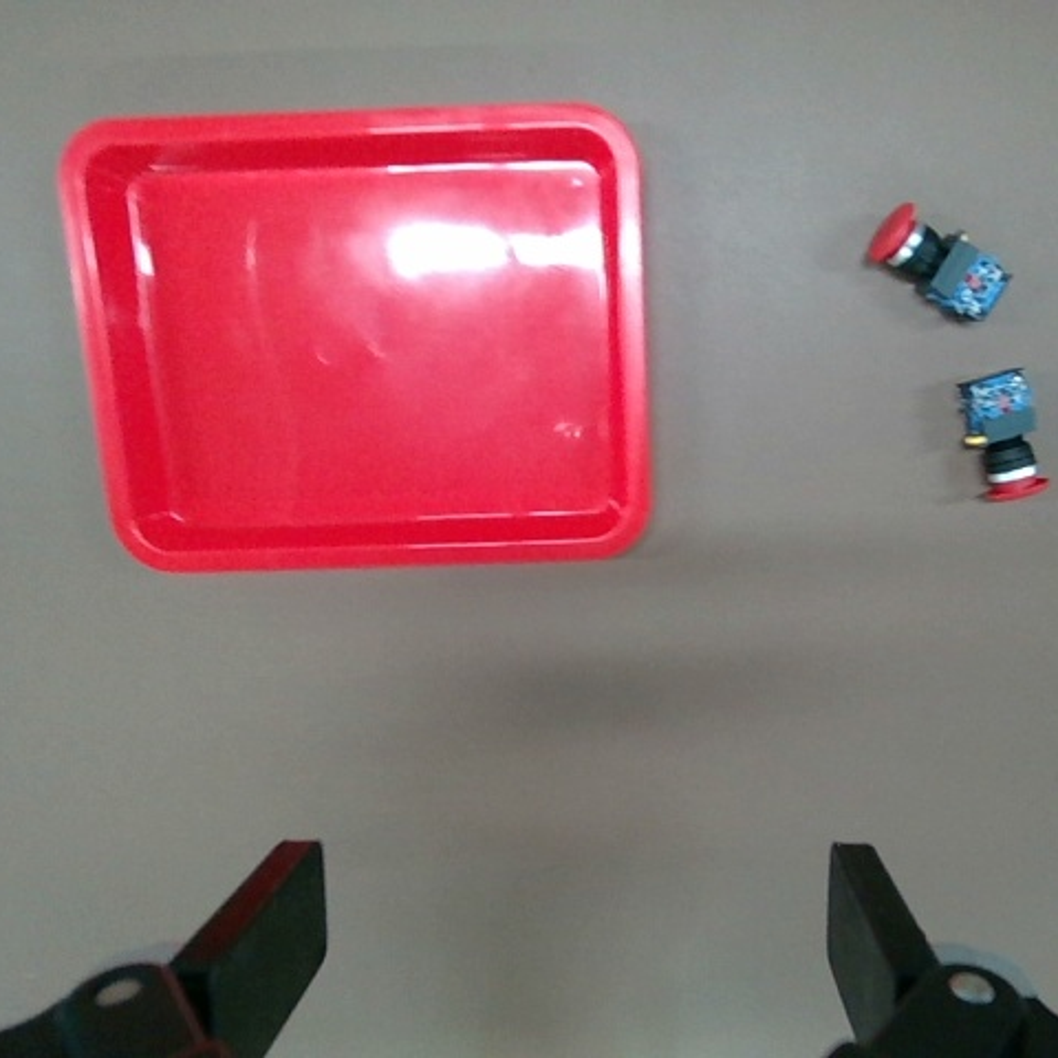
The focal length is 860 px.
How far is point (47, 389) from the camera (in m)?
0.534
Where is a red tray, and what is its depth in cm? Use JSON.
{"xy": [364, 325], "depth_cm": 52.7}
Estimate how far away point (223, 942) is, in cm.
11.6
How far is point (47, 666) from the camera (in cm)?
56.9
